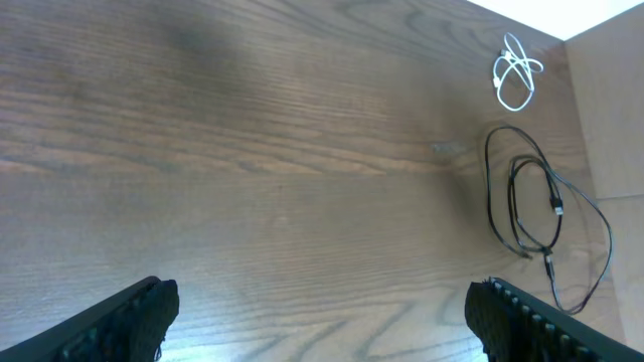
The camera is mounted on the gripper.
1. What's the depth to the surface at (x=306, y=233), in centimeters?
38.8 cm
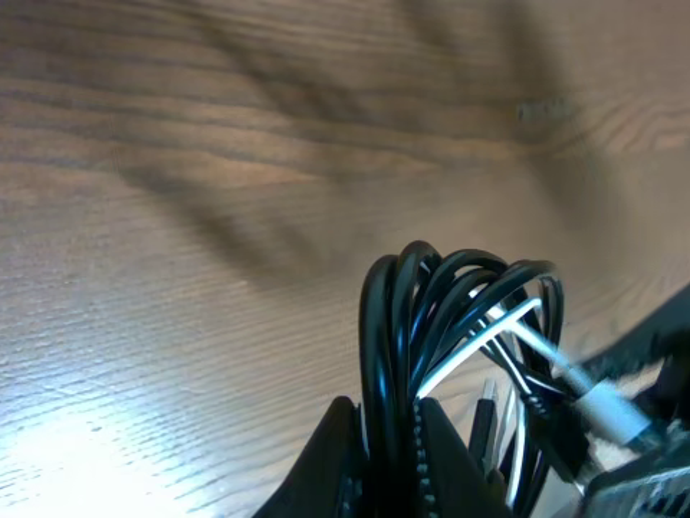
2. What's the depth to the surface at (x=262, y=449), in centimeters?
27.3 cm
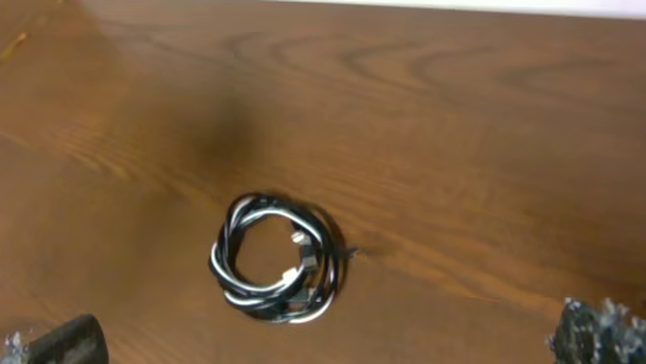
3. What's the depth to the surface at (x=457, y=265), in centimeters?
39.4 cm
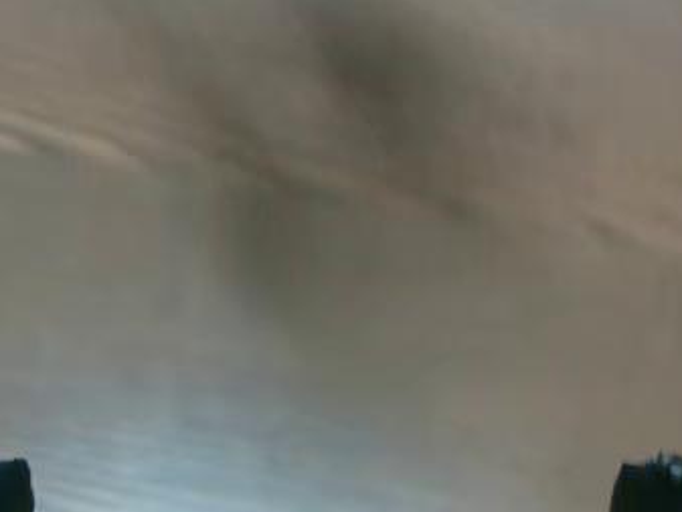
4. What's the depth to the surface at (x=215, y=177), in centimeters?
35.1 cm
